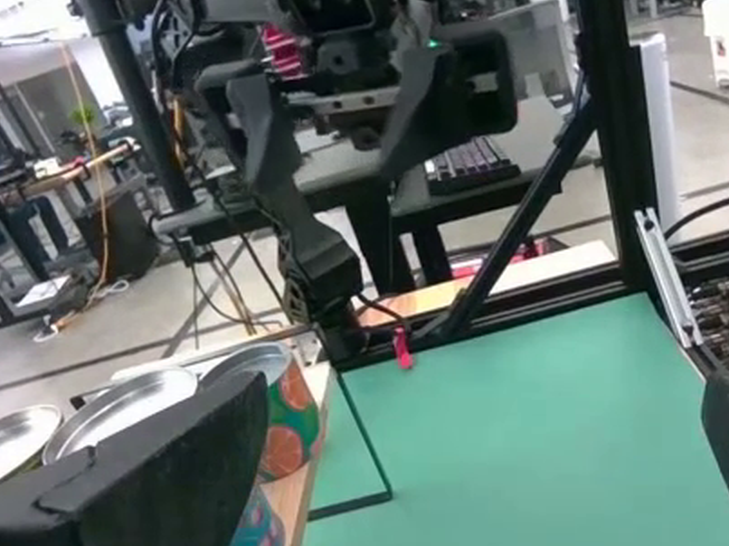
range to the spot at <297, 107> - 358 millimeters
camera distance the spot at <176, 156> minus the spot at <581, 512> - 732 millimeters
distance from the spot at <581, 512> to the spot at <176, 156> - 972 millimeters
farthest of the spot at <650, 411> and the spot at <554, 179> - the spot at <554, 179>
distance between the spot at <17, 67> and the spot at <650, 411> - 5651 millimeters
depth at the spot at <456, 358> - 646 millimeters
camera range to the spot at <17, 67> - 4983 millimeters
